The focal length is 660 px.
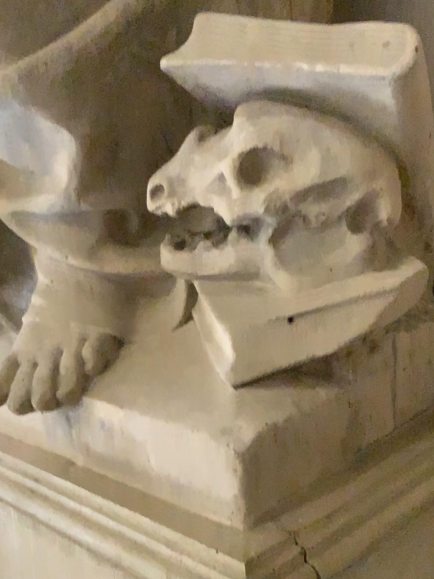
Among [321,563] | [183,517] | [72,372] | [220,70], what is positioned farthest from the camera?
[72,372]

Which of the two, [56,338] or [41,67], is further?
[56,338]

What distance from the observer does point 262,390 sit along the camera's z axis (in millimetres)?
972

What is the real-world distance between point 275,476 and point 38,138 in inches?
26.6

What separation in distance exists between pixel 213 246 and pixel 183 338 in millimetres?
173

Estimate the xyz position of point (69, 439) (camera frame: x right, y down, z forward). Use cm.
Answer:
(-27, 27, 118)

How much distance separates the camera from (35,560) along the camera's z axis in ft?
3.75

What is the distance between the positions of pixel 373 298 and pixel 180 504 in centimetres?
42

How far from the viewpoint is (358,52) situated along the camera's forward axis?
0.90 m

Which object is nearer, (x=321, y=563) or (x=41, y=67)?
(x=321, y=563)

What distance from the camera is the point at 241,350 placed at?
0.96 metres

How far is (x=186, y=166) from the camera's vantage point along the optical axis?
1076 mm

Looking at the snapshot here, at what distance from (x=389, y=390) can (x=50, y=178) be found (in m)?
0.71

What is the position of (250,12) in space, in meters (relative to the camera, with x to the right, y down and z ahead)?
(0.07, -0.56, 1.35)

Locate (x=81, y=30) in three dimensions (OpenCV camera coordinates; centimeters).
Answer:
(-21, -41, 106)

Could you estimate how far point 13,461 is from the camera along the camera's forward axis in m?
1.21

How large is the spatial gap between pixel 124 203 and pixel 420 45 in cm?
84

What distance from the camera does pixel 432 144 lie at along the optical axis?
3.66 ft

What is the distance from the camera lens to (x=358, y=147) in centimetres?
98

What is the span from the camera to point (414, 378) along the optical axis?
4.00ft

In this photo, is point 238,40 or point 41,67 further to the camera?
point 41,67

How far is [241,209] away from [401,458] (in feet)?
1.62

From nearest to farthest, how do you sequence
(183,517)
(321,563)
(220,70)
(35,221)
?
(321,563), (183,517), (220,70), (35,221)
